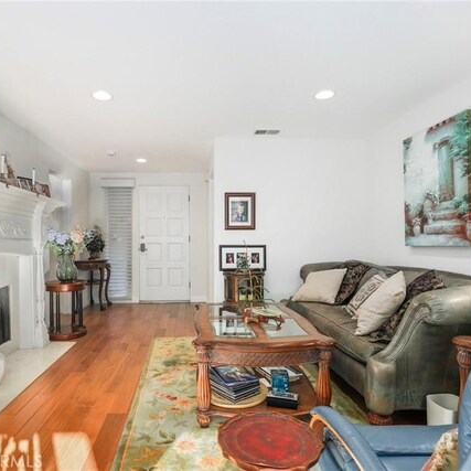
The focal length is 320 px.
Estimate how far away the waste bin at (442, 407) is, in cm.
173.5
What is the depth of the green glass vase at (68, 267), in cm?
358.4
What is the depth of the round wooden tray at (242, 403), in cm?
185.4
